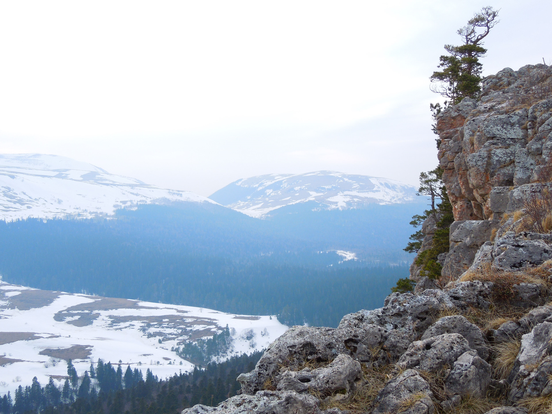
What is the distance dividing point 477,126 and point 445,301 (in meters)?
13.4

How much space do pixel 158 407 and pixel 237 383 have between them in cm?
1327

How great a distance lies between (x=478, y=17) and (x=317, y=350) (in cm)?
3144

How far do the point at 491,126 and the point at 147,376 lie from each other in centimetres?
6817

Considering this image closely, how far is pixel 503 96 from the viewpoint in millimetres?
17312

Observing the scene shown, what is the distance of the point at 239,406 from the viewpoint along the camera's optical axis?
4195 mm

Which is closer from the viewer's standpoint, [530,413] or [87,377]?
[530,413]

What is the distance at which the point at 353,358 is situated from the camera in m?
5.30

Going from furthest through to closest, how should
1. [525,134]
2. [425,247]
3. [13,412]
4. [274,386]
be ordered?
[13,412] → [425,247] → [525,134] → [274,386]

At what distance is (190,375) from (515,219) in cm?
6991

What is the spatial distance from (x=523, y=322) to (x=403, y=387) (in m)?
1.99

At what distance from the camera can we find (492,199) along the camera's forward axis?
13.0 m

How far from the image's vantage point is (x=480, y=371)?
13.1ft

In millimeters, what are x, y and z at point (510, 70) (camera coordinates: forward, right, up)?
(21688, 14482, 8399)

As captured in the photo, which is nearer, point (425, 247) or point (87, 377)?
point (425, 247)

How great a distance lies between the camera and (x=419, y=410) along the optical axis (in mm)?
3646

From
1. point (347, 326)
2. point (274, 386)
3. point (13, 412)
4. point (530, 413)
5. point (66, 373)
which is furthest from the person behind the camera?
point (66, 373)

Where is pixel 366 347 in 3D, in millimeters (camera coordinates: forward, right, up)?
(5406, 1391, -2160)

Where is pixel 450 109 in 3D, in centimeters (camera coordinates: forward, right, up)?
(2116, 1053, 587)

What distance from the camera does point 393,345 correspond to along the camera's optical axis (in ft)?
17.6

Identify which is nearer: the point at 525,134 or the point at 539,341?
the point at 539,341

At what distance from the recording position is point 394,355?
530 centimetres

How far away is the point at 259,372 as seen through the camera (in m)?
5.10
